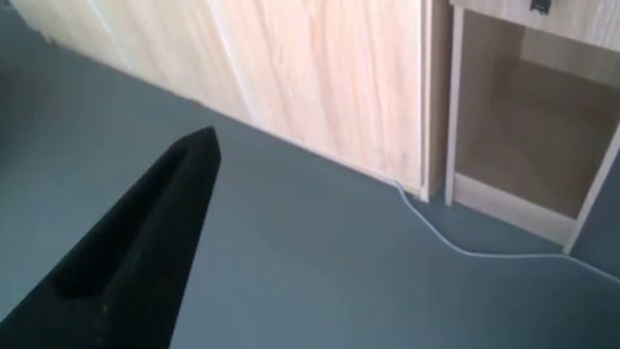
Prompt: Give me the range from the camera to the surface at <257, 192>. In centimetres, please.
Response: That's 113.7 cm.

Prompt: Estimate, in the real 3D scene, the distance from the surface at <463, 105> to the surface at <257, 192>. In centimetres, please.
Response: approx 49.1 cm

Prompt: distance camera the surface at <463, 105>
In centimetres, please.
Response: Maybe 84.0 cm.

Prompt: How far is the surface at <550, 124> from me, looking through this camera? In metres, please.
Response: 1.003 m from the camera.

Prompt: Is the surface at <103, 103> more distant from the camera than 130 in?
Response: no

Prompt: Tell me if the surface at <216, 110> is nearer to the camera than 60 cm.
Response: no

